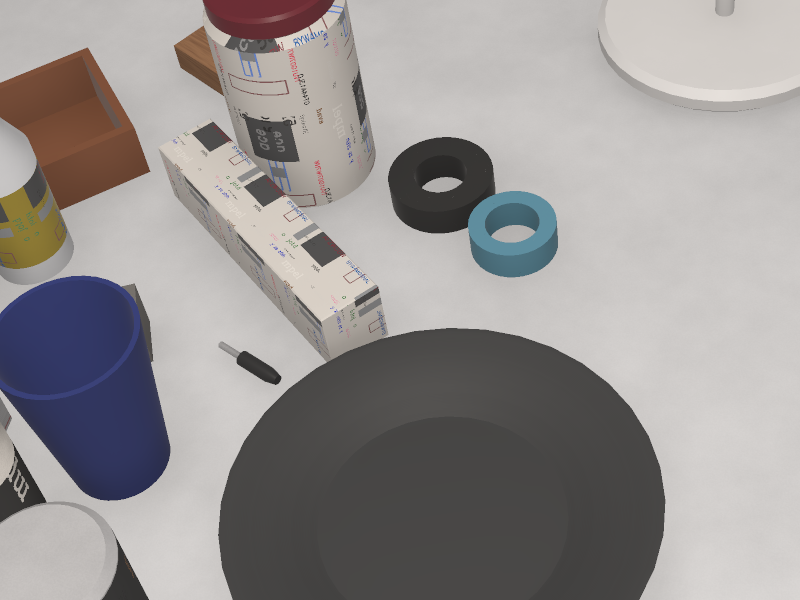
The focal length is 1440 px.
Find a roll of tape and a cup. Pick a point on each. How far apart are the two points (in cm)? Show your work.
Roll of tape: pixel (516, 252), depth ≈ 82.6 cm
Cup: pixel (71, 353), depth ≈ 76.5 cm
Difference in the image plane ≈ 24.8 cm
Depth difference = 82.6 - 76.5 = 6.1 cm
Total distance = √(difference in the image plane² + depth difference²) = √(24.8² + 6.1²) = 25.5 cm
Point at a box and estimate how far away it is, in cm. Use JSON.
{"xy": [274, 242], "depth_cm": 82.2}
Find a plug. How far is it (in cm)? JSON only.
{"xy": [253, 364], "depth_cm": 81.1}
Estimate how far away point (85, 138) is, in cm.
96.4
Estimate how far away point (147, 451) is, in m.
0.754
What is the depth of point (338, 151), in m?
0.865
